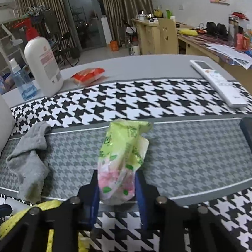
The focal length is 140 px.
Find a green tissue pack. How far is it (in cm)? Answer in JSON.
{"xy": [123, 158], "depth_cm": 10.6}
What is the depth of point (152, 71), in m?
0.289
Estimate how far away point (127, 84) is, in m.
0.265
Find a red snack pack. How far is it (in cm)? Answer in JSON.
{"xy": [88, 75], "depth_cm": 27.2}
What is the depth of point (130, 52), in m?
2.379
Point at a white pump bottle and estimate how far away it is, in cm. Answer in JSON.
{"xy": [43, 63], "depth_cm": 23.2}
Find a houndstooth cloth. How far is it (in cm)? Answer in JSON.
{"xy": [174, 102], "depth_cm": 21.1}
